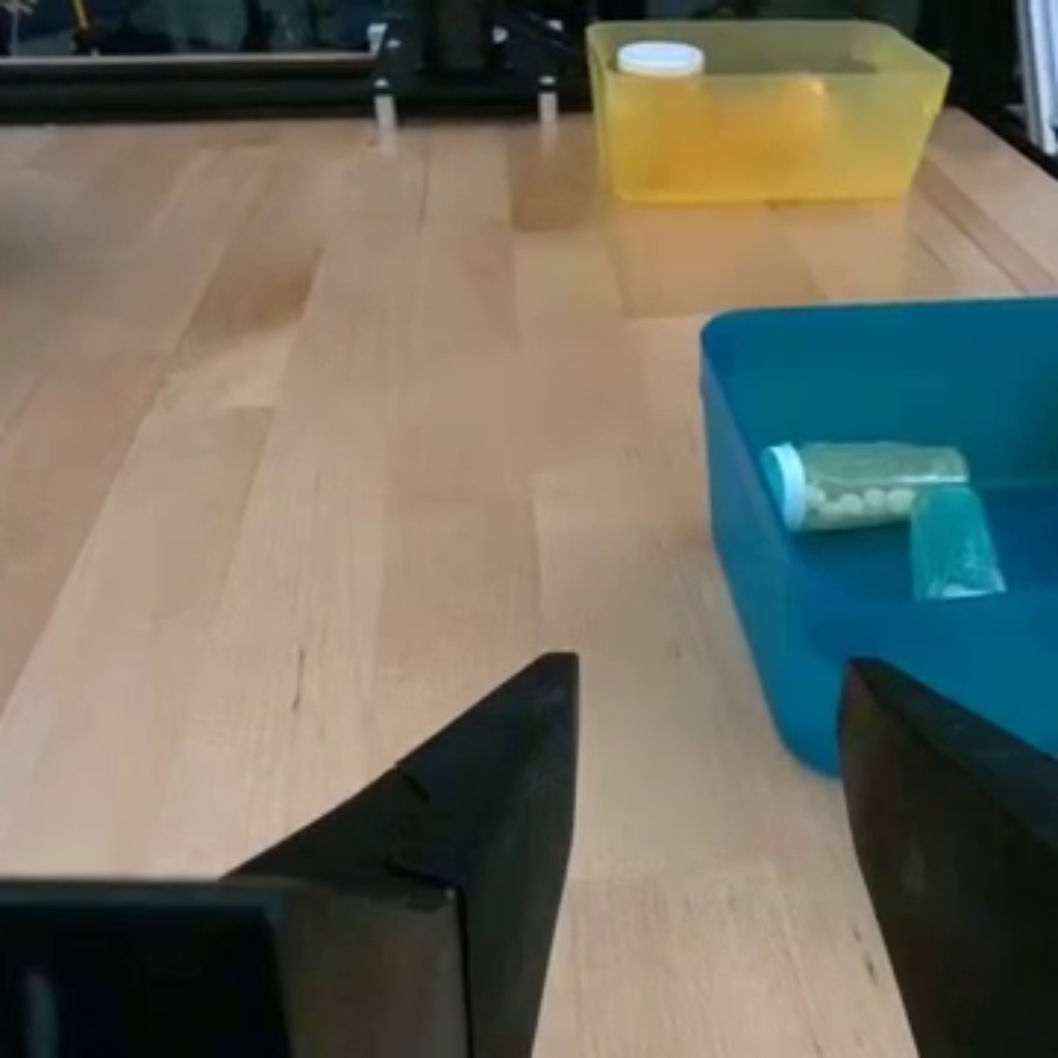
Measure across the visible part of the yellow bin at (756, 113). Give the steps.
Real size ≈ 18.1 cm
Edges: (598, 111), (936, 111)
Size in pixels = 936 - 598 = 338 px
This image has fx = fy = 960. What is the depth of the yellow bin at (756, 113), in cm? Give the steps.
Depth = focal length · real size / size in pixels = 960 · 18.1 / 338 = 51.4 cm
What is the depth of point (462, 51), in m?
0.623
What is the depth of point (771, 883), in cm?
21.2
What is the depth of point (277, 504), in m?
0.313
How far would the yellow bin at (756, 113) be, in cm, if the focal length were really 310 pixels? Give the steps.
Depth = focal length · real size / size in pixels = 310 · 18.1 / 338 = 16.6 cm
